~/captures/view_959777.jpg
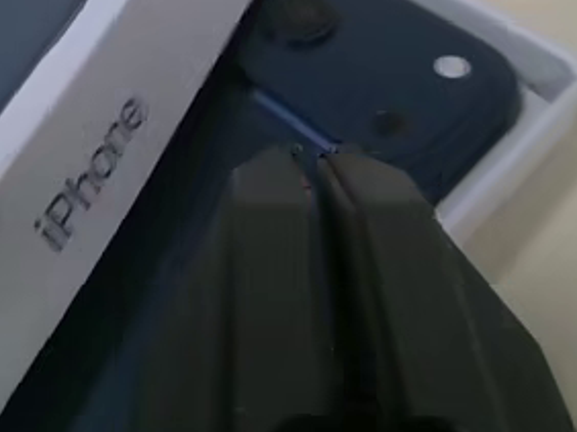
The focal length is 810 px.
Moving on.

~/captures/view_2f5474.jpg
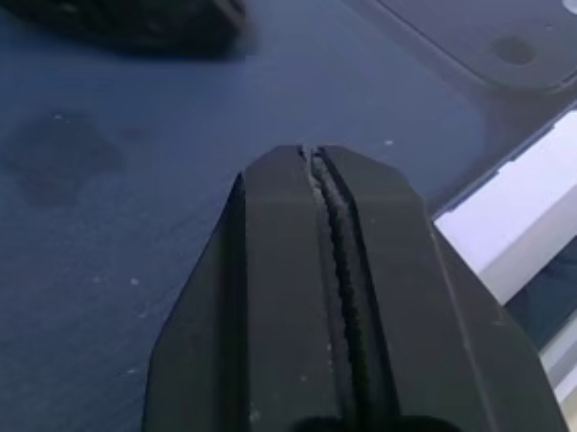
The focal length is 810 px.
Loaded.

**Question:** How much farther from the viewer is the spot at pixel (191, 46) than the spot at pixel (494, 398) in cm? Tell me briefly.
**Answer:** Estimated 5.8cm.

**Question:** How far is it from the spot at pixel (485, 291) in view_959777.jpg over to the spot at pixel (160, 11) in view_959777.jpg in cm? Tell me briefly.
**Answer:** Just about 7.6cm.

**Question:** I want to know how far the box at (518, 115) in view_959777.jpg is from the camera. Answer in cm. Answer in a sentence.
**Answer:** It's about 14.9cm away.

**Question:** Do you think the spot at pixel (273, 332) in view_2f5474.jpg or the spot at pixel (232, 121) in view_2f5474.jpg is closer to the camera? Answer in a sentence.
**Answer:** It's the spot at pixel (273, 332) in view_2f5474.jpg.

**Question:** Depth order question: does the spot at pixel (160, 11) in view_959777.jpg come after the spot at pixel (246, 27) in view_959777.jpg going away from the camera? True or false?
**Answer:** false

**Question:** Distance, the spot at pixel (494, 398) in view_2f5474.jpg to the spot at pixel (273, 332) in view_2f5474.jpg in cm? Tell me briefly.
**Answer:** Best guess: 1.7cm.

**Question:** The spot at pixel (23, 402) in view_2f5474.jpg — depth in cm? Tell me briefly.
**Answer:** 9.1cm, roughly.

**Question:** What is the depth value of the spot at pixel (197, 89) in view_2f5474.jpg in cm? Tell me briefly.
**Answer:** Depth: 12.1cm.

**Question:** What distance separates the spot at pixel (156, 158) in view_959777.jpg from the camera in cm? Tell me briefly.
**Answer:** Around 13.2cm.

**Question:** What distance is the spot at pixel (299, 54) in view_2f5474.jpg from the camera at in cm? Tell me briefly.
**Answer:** About 12.9cm from the camera.

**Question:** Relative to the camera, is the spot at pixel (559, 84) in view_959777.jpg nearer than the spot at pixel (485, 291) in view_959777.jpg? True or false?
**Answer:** false

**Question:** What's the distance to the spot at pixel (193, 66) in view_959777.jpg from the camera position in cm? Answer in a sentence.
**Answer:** The depth is 13.7cm.

